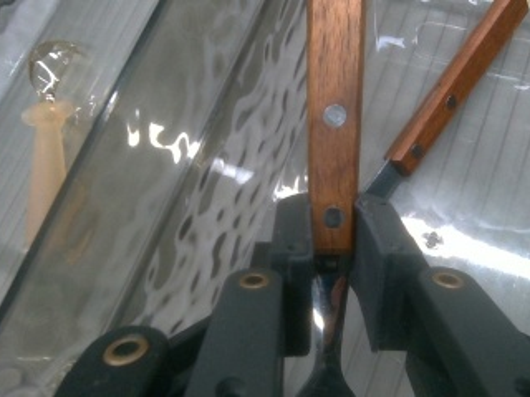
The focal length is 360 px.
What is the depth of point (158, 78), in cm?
12.2
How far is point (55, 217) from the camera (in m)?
0.101
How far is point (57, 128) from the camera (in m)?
0.187
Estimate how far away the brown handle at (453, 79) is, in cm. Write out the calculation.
True size ≈ 1.5 cm
Edges: (444, 73), (470, 91)
Size in pixels = sqrt((470 - 444)^2 + (91 - 73)^2) = 32 px
Depth = focal length * true size / size in pixels = 360 * 1.5 / 32 = 16.9 cm
